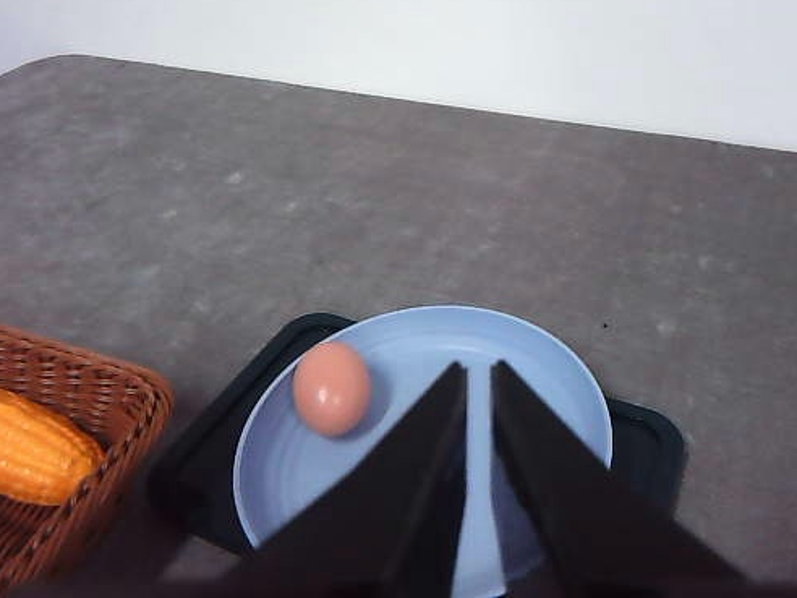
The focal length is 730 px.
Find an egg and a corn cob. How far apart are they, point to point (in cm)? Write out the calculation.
Egg: pixel (334, 388), depth ≈ 40.9 cm
Corn cob: pixel (17, 439), depth ≈ 36.8 cm
Offset across the image ≈ 15.2 cm
Depth offset = 40.9 - 36.8 = 4.1 cm
Distance = √(offset across the image² + depth offset²) = √(15.2² + 4.1²) = 15.7 cm
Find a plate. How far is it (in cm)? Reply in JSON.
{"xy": [551, 380], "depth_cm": 43.6}
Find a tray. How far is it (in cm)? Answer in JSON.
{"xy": [204, 461], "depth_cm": 41.8}
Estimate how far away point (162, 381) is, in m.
0.39
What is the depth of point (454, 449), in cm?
9.3
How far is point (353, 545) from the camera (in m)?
0.07
